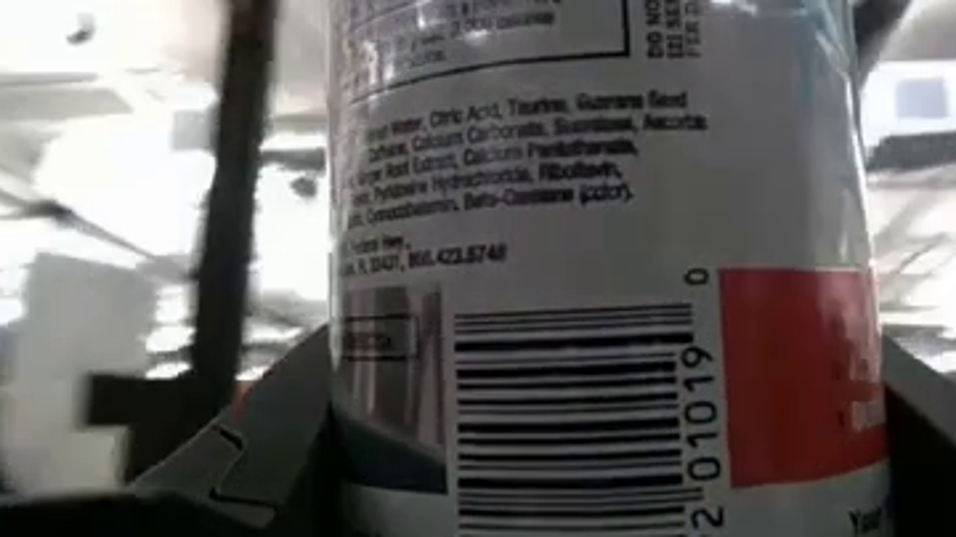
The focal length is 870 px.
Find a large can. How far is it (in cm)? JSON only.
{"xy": [609, 389], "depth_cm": 7.0}
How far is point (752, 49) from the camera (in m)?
0.08
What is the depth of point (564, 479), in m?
0.07
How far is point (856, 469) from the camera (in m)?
0.07
